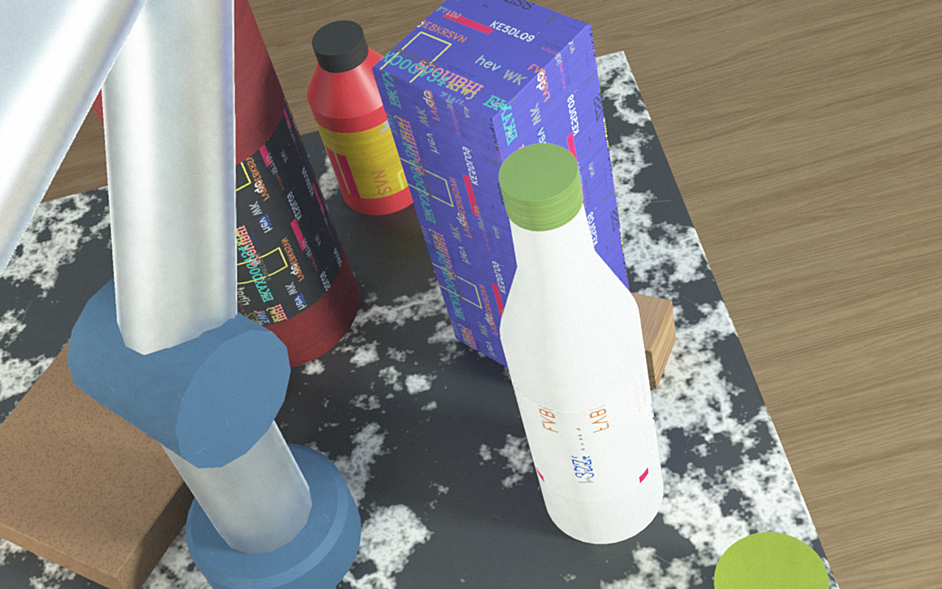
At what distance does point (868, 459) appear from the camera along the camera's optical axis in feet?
4.54

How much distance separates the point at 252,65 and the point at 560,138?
14.9cm

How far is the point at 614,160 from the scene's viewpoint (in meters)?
0.82

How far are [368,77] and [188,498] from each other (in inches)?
10.02

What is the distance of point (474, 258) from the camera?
2.202ft

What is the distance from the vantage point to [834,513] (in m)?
1.35

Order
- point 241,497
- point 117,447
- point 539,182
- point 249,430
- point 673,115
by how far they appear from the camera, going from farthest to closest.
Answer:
point 673,115 > point 117,447 > point 241,497 > point 249,430 > point 539,182

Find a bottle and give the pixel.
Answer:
(576,358)

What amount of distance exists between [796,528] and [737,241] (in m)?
0.98

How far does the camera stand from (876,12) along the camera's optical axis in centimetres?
180.6

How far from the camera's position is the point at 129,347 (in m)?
0.55

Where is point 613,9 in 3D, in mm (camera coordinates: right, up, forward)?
(202, 404, 1909)

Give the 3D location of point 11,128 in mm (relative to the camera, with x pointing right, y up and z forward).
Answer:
(-133, 48, 391)

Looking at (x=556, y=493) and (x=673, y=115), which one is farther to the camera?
(x=673, y=115)

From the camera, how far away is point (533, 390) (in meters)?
0.57

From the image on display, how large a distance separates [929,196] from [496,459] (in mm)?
1051

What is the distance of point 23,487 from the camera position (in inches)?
28.17

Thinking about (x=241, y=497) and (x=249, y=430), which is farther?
(x=241, y=497)
